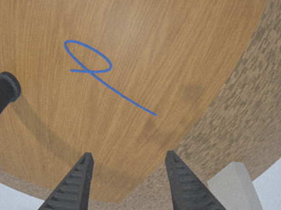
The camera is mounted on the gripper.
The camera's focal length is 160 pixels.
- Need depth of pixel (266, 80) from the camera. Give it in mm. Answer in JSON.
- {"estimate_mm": 1339}
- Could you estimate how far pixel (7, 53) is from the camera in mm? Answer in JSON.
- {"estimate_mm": 263}
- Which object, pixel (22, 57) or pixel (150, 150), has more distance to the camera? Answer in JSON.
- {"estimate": "pixel (150, 150)"}
